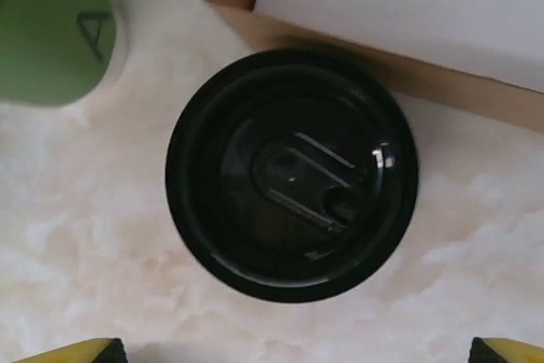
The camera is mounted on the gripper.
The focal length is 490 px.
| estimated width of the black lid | 9.5cm |
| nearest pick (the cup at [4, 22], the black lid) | the cup |
